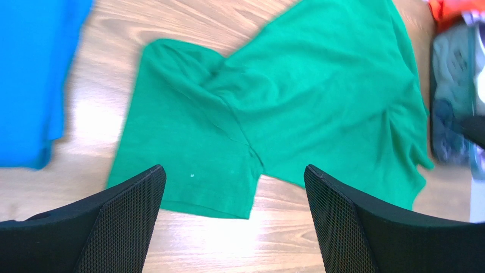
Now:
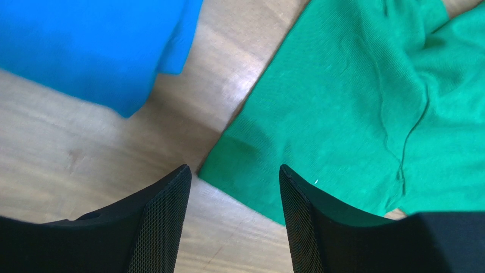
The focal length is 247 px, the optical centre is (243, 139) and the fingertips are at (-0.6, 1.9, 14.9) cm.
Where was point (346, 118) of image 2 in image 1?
[194, 130]
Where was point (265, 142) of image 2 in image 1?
[143, 161]
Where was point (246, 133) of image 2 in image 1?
[127, 160]
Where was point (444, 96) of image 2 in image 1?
[243, 98]
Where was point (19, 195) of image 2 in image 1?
out of view
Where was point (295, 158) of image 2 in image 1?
[170, 165]
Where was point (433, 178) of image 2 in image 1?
[280, 148]
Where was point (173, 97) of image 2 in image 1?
[68, 154]
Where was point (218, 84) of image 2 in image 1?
[96, 137]
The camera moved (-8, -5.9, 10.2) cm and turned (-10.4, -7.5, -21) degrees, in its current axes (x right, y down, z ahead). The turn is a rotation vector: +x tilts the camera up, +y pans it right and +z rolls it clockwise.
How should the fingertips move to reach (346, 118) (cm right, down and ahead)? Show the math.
Same point in image 1: (194, 130)
Lens distortion: small
With the camera's turn undone = (194, 130) rotated by (10.4, 7.5, 21) degrees = (240, 74)
Disparity in x = 240 - 346 = -106 px
Pixels from centre = 240 - 243 = -3 px
Depth = (focal length * move right - pixels from centre * move ahead) / disparity = (247 * (-8) - (-3) * 10.2) / (-106) = (-1976 - (-30.6)) / (-106) = -1945.4 / (-106) = 18.4 cm
Right of the camera = (x - centre x) * depth / focal length = (346 - 243) * 18.4 / 247 = 7.7 cm
Down from the camera = (y - centre y) * depth / focal length = (118 - 139) * 18.4 / 247 = -1.6 cm
Offset = (right, down, depth) - fingertips = (7.7, -1.6, 18.4) - (-0.6, 1.9, 14.9) = (8.3, -3.5, 3.5) cm
Between the fingers? no
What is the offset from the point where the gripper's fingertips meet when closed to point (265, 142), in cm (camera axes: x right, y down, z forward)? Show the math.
Same point in image 1: (143, 161)
Lens distortion: small
With the camera's turn undone = (143, 161) rotated by (10.4, 7.5, 21) degrees = (184, 86)
Disparity in x = 184 - 265 = -81 px
Pixels from centre = 184 - 243 = -59 px
Depth = (focal length * move right - pixels from centre * move ahead) / disparity = (247 * (-8) - (-59) * 10.2) / (-81) = (-1976 - (-601.8)) / (-81) = -1374.2 / (-81) = 17.0 cm
Right of the camera = (x - centre x) * depth / focal length = (265 - 243) * 17.0 / 247 = 1.5 cm
Down from the camera = (y - centre y) * depth / focal length = (142 - 139) * 17.0 / 247 = 0.2 cm
Offset = (right, down, depth) - fingertips = (1.5, 0.2, 17.0) - (-0.6, 1.9, 14.9) = (2.1, -1.7, 2.1) cm
Between the fingers? no
